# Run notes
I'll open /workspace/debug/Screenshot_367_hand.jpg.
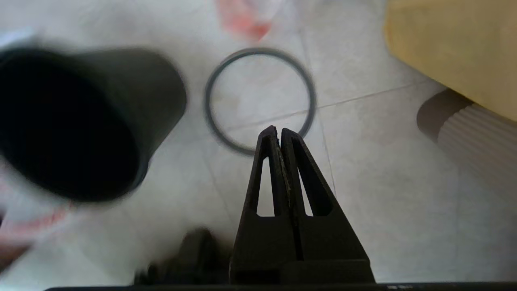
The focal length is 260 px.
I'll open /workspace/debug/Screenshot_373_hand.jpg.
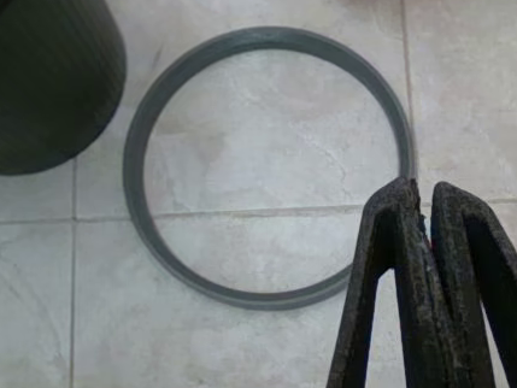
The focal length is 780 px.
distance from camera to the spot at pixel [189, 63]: 28.8 inches
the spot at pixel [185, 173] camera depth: 28.0 inches
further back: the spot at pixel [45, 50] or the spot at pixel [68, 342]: The spot at pixel [68, 342]
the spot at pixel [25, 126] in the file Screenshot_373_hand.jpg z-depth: 24.4 inches
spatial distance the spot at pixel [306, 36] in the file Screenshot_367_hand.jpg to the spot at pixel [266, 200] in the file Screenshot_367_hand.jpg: 16.7 inches
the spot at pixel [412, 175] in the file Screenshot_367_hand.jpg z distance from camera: 25.6 inches
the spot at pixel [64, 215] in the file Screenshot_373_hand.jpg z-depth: 28.1 inches
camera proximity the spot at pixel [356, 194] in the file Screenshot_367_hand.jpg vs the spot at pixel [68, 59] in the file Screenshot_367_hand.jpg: The spot at pixel [68, 59] in the file Screenshot_367_hand.jpg
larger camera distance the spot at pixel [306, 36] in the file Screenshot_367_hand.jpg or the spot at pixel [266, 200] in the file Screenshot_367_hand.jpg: The spot at pixel [266, 200] in the file Screenshot_367_hand.jpg
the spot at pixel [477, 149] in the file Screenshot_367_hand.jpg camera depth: 16.4 inches
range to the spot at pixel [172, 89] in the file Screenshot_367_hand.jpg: 21.2 inches
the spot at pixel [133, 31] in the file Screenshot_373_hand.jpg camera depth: 29.5 inches
